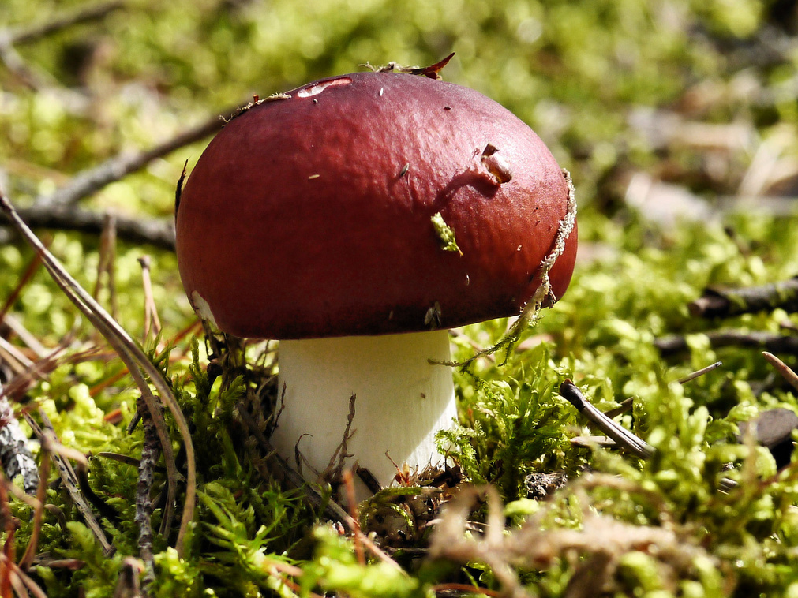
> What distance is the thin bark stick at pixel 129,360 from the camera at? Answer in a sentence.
The z-distance from the camera to the thin bark stick at pixel 129,360 is 8.1 in.
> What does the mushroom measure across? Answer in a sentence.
The span of the mushroom from edge to edge is 2.5 in.
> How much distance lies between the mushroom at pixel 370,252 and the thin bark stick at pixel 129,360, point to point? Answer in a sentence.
Between the mushroom at pixel 370,252 and the thin bark stick at pixel 129,360, the distance is 2.0 in.
